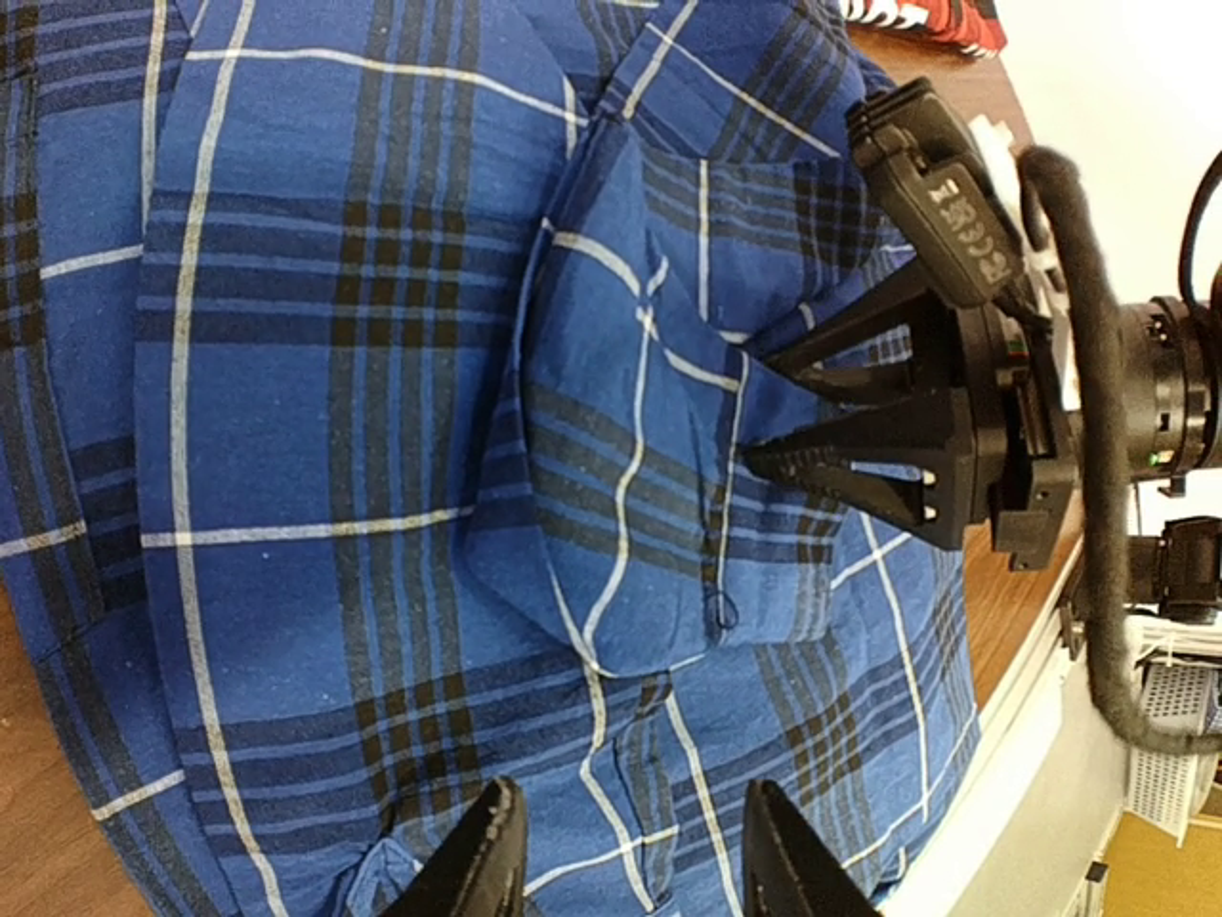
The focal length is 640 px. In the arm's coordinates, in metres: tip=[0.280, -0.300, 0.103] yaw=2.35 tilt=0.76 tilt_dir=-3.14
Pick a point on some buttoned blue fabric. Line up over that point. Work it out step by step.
Buttoned blue fabric: at (396, 306)
Where the gripper would land: (461, 697)
Error right in the picture ≈ -0.024 m
Error up in the picture ≈ 0.100 m
Picture right, in the arm's axes = (cos(yaw), sin(yaw)) = (cos(2.35), sin(2.35)) = (-0.703, 0.711)
Picture up, in the arm's axes = (-sin(yaw), cos(yaw)) = (-0.711, -0.703)
Move = error right × picture right + error up × picture up = -0.024 × (-0.703, 0.711) + 0.100 × (-0.711, -0.703) = (-0.054, -0.087) m
New position = tip + move = (0.280, -0.300) + (-0.054, -0.087) = (0.226, -0.387) m
Length of the move = √((-0.054)² + (-0.087)²) = 0.102 m
Lined up to begin with (within 0.02 m)? 0.102 ≥ 0.02, so no
